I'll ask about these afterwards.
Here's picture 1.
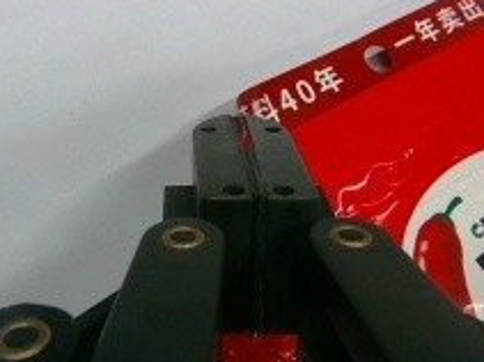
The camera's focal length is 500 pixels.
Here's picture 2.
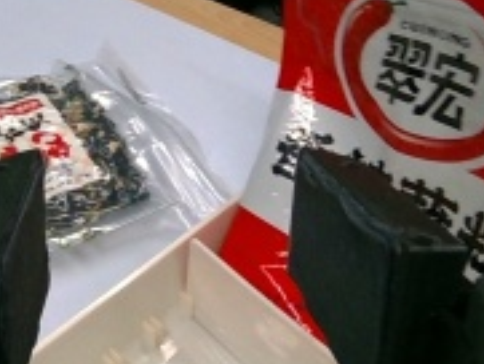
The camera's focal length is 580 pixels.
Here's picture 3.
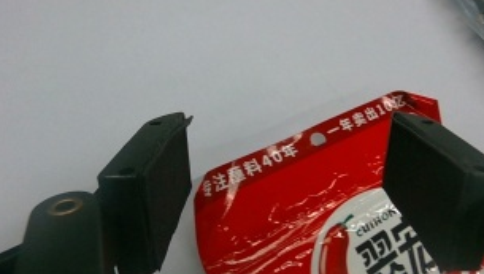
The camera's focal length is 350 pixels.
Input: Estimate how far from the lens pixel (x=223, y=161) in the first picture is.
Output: I'd estimate 9.3 cm.
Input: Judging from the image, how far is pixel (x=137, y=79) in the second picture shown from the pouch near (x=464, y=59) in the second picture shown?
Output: I get 27.8 cm.
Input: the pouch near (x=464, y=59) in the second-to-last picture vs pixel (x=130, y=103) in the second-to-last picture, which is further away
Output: Pixel (x=130, y=103) in the second-to-last picture.
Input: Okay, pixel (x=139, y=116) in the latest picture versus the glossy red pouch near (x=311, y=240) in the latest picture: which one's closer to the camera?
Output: Pretty sure it's the glossy red pouch near (x=311, y=240) in the latest picture.
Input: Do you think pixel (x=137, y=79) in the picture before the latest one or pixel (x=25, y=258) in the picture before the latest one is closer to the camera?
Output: Pretty sure it's pixel (x=25, y=258) in the picture before the latest one.
